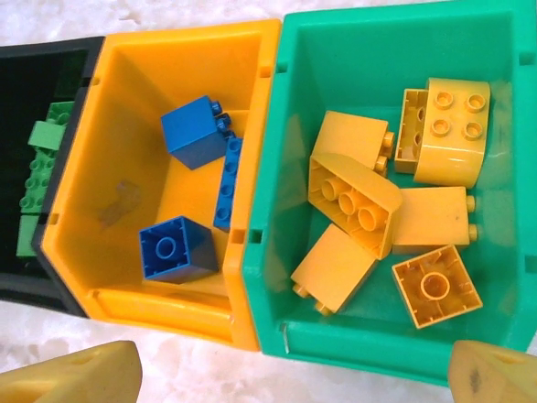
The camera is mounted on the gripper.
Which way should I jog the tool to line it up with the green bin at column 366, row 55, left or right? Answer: Right
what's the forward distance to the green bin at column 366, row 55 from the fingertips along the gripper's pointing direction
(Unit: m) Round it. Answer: 0.15 m
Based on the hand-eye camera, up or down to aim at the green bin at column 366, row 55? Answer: Up
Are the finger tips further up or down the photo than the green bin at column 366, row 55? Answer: Down
